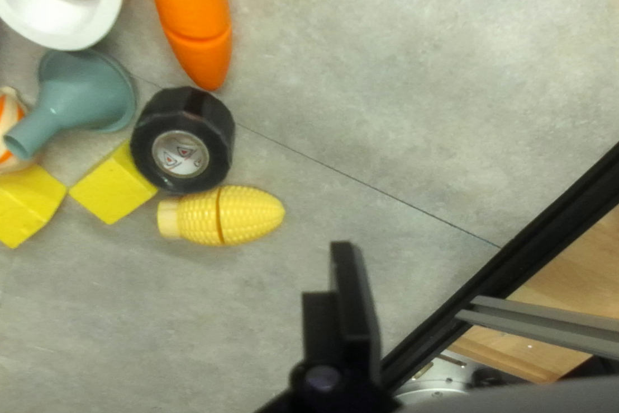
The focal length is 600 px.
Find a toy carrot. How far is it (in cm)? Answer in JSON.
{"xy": [195, 18], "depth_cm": 28.0}
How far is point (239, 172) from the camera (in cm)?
37.8
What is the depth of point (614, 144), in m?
0.356
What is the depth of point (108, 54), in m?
0.326
